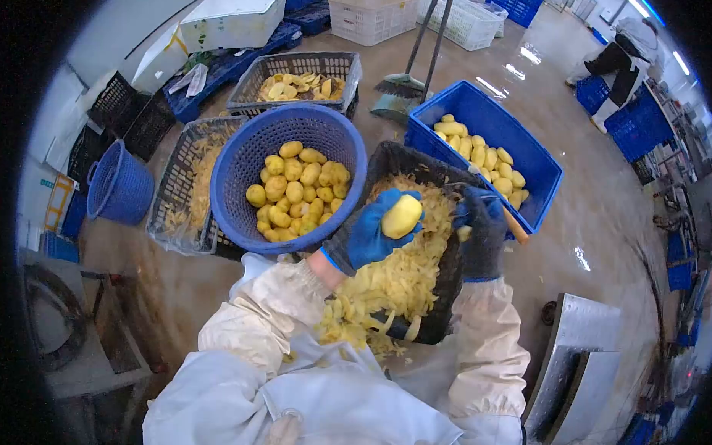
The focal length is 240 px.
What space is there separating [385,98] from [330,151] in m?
0.485

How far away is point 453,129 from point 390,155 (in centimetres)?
47.5

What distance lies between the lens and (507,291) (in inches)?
11.82

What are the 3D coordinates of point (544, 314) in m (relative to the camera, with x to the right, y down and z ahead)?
(0.867, 0.414, 0.761)

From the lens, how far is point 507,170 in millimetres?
888

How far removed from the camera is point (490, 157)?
36.93 inches

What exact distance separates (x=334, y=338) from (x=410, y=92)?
1052 mm

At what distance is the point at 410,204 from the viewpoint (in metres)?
0.354

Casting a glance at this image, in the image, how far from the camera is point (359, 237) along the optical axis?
13.57 inches

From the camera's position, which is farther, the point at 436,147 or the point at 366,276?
the point at 436,147

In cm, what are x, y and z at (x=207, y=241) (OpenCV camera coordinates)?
(-46.6, 4.9, 62.8)

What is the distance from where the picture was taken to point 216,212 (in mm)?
549

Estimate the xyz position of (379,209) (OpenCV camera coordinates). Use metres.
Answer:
(0.035, -0.019, 0.344)

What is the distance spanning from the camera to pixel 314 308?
0.316 meters

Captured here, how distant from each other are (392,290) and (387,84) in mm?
904

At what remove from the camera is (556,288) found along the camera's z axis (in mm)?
814

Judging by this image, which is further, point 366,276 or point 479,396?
point 366,276

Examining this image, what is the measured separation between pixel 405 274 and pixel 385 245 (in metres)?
0.355

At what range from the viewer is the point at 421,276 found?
2.380ft

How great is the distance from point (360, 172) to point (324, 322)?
37.1cm
